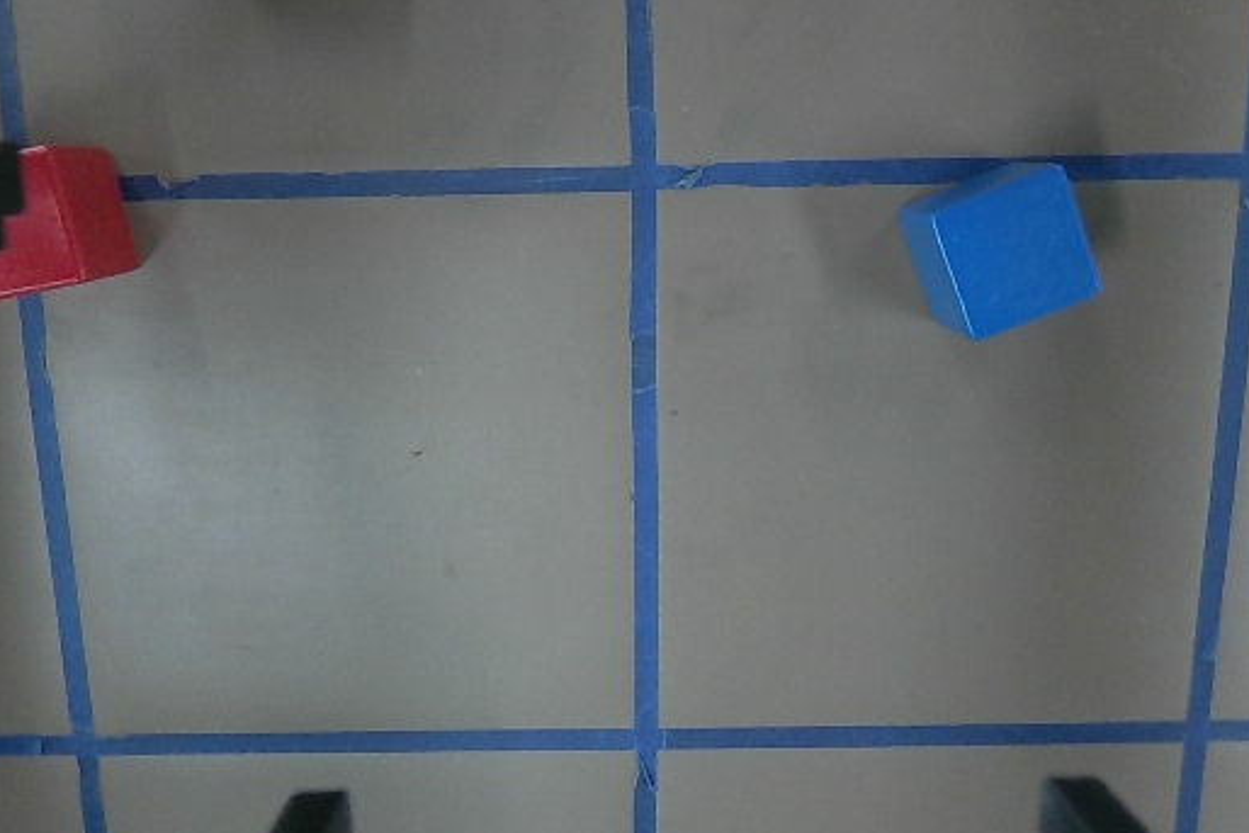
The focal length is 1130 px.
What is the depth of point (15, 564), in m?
0.472
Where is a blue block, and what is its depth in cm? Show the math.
Pixel: (997, 244)
Edges: (922, 279), (1081, 220)
Apparent size = √((1081 − 922)² + (279 − 220)²) = 170 px
True size ≈ 5.8 cm
Depth = focal length × true size ÷ apparent size = 1130 × 5.8 ÷ 170 = 38.6 cm
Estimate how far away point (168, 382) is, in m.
0.456
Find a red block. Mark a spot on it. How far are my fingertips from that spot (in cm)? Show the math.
Where the fingertips would meet: pixel (689, 813), depth ≈ 16.0 cm
Red block: pixel (69, 239), depth ≈ 39.4 cm
Ahead = object depth − fingertip depth = 39.4 − 16.0 = 23.4 cm
Right of the fingertips ≈ -19.9 cm
Down from the fingertips ≈ -11.6 cm
Distance = √(ahead² + right² + down²) = √(23.4² + (-19.9)² + (-11.6)²) = 32.8 cm
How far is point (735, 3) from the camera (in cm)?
42.3
